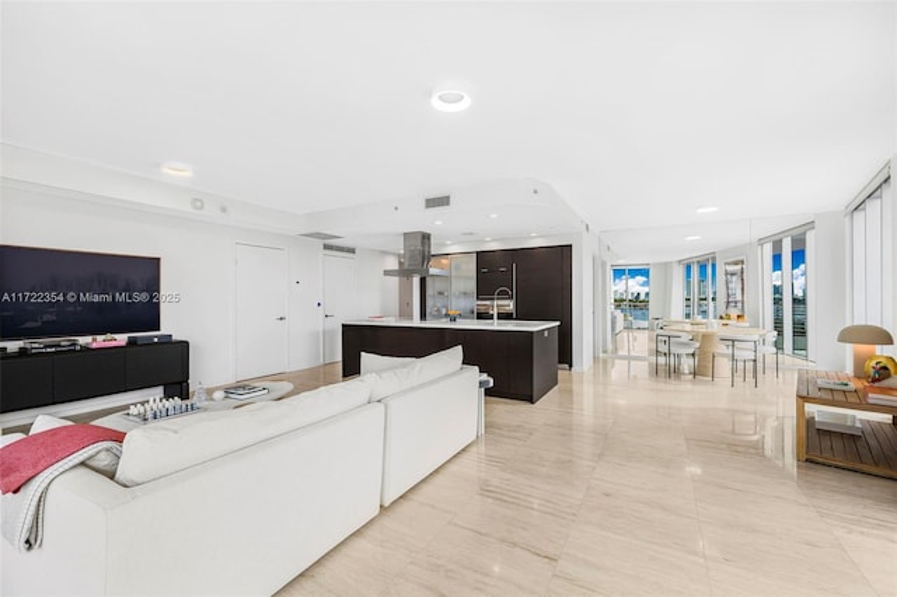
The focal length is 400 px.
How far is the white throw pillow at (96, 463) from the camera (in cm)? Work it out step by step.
Opposite edges: (33, 421), (118, 458)
Actual span ≈ 33.7 cm
Span in pixels = √((118 - 33)² + (458 - 421)²) = 93 px
Depth = focal length · actual span / span in pixels = 400 · 33.7 / 93 = 144.9 cm
